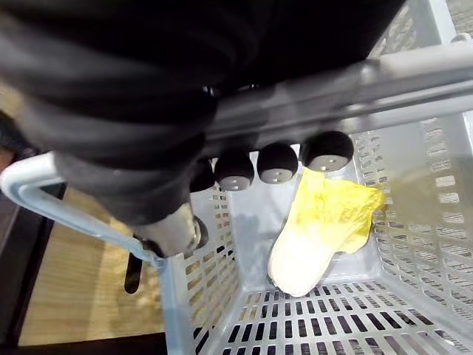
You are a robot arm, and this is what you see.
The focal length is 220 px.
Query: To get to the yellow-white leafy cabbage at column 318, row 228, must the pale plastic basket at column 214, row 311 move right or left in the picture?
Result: Right.
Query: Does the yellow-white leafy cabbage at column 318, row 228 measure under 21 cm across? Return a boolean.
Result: True
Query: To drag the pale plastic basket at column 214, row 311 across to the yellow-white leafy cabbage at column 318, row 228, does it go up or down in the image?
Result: Up.
